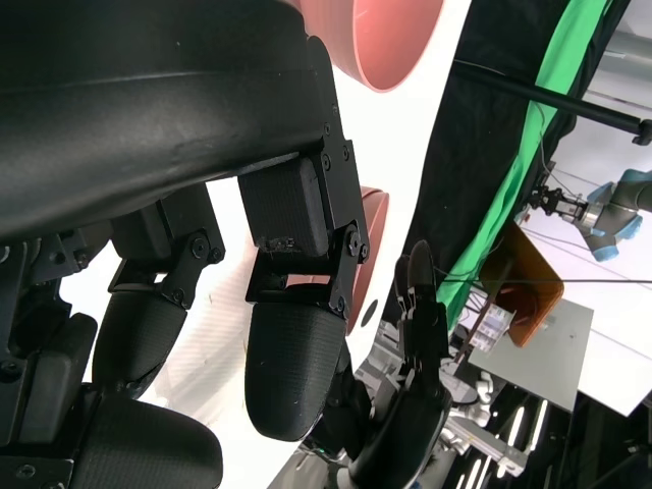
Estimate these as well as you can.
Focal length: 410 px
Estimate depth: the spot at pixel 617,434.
173.6 in
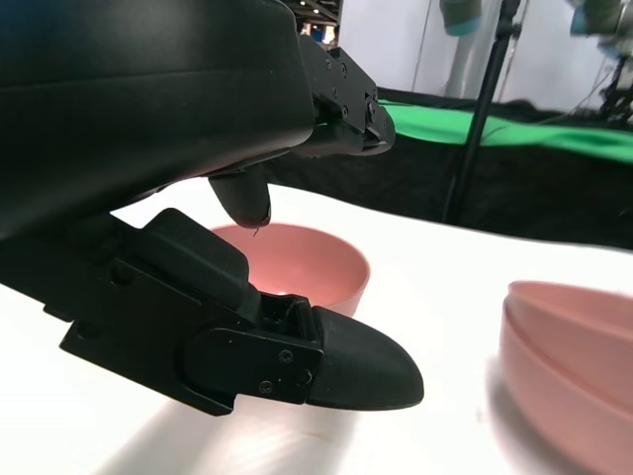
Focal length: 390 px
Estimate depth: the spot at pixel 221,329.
3.5 in
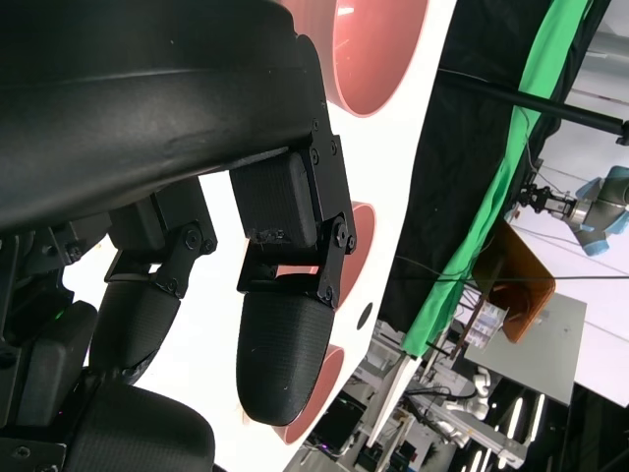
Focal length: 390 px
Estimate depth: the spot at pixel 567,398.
51.7 in
